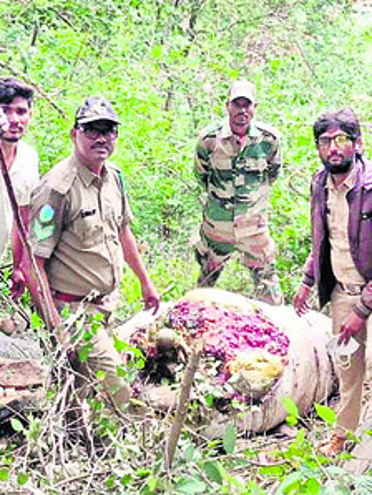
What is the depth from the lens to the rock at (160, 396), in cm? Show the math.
Edge pixels: (138, 395), (177, 399)
True size parallel to the image plane ≈ 20.5 cm
Size in the image = √((177 - 138)² + (399 - 395)²) = 39 px
Focal length ≈ 780 px
Distance from the camera = focal length × true size / size in the image = 780 × 20.5 / 39 = 410.0 cm
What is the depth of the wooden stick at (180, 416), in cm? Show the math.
Edge pixels: (199, 342), (166, 472)
True size parallel to the image plane ≈ 30.2 cm
Size in the image = √((199 - 166)² + (472 - 342)²) = 134 px
Distance from the camera = focal length × true size / size in the image = 780 × 30.2 / 134 = 175.8 cm
